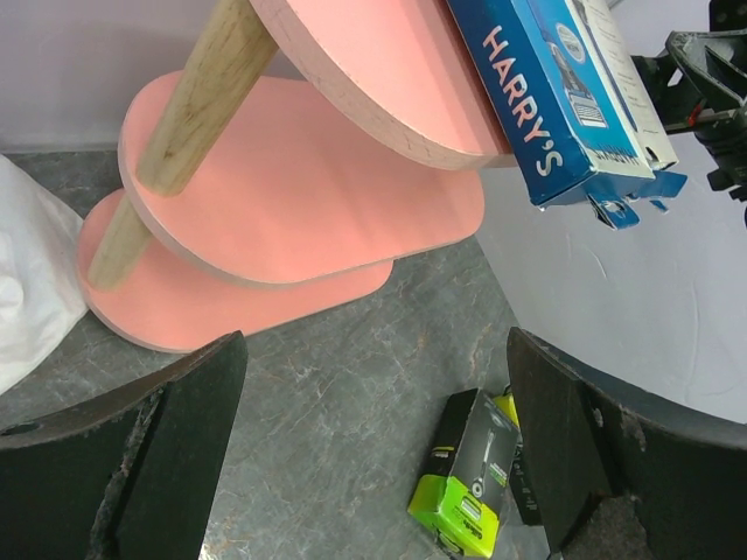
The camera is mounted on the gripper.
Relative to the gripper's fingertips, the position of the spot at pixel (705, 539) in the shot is lower.
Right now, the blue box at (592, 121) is 17.3 centimeters from the gripper tips.
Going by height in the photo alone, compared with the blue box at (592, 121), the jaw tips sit lower.
